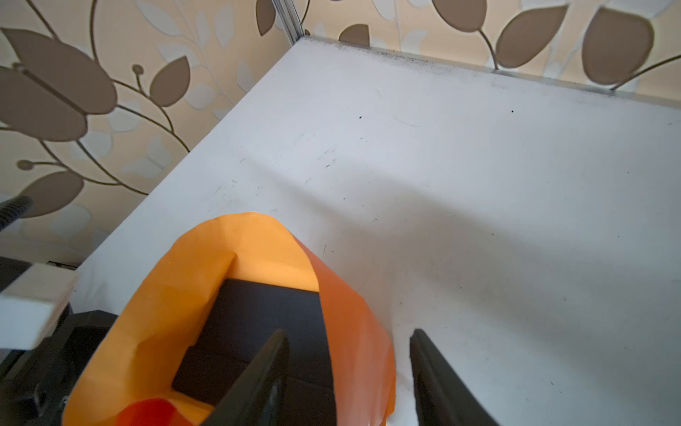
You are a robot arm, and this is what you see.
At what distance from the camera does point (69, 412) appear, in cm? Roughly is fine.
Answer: 11
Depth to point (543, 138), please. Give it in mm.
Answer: 324
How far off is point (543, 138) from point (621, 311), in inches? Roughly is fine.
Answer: 8
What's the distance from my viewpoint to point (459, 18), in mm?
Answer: 402
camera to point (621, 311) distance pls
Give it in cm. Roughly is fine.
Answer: 23
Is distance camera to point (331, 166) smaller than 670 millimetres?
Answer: Yes.
